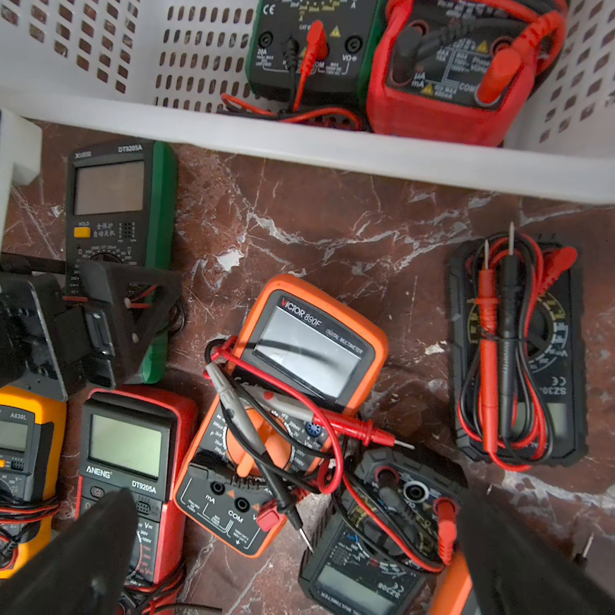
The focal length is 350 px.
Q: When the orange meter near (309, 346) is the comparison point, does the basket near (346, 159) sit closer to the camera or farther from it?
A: Closer
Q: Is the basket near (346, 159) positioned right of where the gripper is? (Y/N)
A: Y
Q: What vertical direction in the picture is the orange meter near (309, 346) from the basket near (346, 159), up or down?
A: Down
